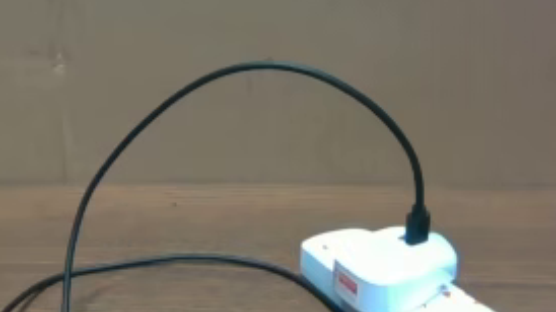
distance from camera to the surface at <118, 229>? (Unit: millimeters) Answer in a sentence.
The estimated depth of the surface at <118, 229> from the camera is 539 mm.

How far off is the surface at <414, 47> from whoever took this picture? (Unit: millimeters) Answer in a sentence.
In camera coordinates, the surface at <414, 47> has a depth of 599 mm.

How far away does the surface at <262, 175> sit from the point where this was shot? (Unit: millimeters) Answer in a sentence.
The z-distance from the camera to the surface at <262, 175> is 635 mm.

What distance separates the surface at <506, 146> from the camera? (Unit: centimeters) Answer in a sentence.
Along the camera's viewing axis, the surface at <506, 146> is 63.4 cm out.

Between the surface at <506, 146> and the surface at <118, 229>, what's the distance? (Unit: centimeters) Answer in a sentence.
The Euclidean distance from the surface at <506, 146> to the surface at <118, 229> measures 35.2 cm.

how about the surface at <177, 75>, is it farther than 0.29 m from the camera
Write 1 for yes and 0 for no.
1

